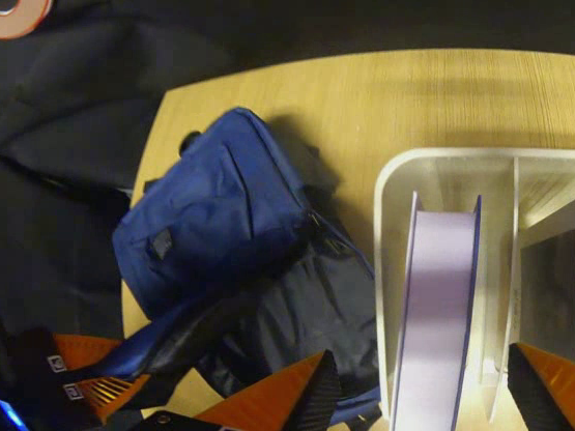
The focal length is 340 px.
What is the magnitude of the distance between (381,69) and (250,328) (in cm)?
43.8

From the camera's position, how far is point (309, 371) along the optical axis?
0.417ft

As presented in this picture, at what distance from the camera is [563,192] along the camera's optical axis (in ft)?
0.64

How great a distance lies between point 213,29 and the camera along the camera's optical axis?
0.34m

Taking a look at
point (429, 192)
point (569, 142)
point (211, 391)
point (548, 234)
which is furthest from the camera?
point (211, 391)

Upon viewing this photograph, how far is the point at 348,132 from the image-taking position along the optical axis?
0.42 m

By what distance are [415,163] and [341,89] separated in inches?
11.74

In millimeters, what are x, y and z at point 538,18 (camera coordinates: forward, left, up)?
(216, -239, 251)

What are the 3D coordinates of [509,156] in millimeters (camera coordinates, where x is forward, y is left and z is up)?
(156, -125, 40)

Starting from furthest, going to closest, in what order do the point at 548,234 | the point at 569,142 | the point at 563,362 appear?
the point at 569,142 → the point at 548,234 → the point at 563,362

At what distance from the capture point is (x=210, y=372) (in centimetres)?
41.2

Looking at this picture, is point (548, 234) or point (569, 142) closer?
point (548, 234)

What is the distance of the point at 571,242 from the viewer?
0.12m

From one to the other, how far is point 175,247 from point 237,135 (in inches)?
6.26

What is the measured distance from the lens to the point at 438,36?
1.087 ft

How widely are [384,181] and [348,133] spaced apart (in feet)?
0.80

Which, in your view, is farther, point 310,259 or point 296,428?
point 310,259

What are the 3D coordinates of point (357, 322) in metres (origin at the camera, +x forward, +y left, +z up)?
(0.362, -0.076, -0.143)

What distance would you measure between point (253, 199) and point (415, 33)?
30.1 centimetres

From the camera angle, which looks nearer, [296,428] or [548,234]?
[296,428]

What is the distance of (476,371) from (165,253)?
407mm

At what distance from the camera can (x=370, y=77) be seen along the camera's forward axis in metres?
0.42

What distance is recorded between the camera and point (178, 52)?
1.335 feet
